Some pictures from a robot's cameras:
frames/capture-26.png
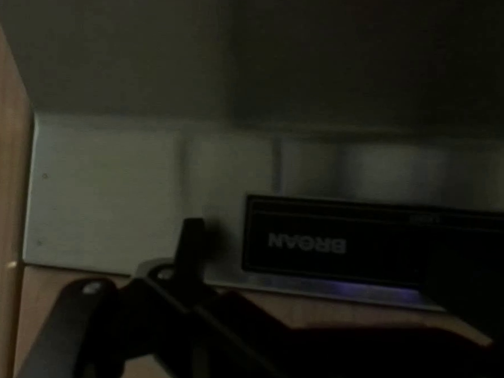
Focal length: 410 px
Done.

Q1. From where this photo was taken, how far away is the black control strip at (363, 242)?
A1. 6.2 inches

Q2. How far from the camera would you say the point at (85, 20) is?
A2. 5.1 inches

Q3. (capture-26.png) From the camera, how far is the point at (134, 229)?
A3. 6.8 inches

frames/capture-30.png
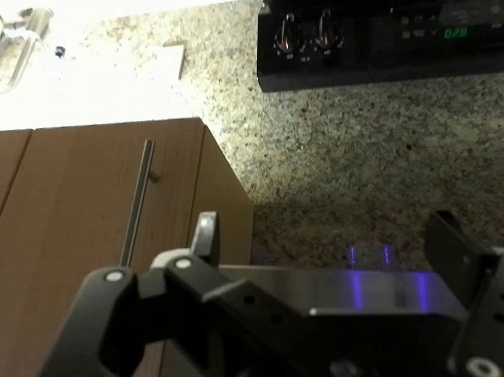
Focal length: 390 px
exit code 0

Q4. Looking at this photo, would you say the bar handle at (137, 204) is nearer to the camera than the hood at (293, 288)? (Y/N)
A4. N

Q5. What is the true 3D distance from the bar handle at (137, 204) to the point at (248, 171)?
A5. 13.8 inches

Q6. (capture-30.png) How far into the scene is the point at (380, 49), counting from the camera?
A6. 28.5 inches

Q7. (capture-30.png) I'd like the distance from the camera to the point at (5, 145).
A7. 21.8 inches

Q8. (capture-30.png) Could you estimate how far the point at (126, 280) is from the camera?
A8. 4.1 inches

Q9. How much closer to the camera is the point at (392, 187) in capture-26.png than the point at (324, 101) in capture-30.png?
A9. 25.1 inches

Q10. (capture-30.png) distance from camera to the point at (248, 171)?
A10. 30.2 inches

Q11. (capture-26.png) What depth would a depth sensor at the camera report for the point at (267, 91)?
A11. 5.9 inches

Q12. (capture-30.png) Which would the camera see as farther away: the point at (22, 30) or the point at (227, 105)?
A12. the point at (22, 30)

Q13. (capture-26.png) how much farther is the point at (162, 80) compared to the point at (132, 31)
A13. 0.8 inches

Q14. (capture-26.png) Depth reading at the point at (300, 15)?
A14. 4.7 inches

